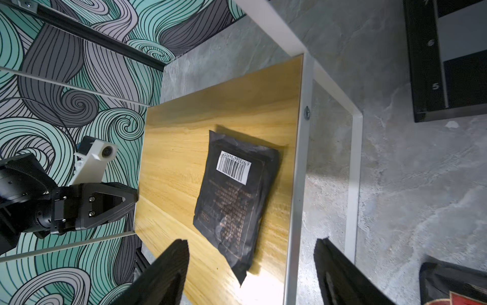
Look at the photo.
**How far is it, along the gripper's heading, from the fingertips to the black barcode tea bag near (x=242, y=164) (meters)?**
around 0.050 m

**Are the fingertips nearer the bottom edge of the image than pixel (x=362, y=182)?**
yes

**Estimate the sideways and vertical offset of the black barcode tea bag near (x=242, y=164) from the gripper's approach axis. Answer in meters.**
0.005 m to the left and 0.020 m up

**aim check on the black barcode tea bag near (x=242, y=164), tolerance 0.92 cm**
no

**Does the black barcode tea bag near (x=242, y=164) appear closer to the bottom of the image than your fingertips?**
no

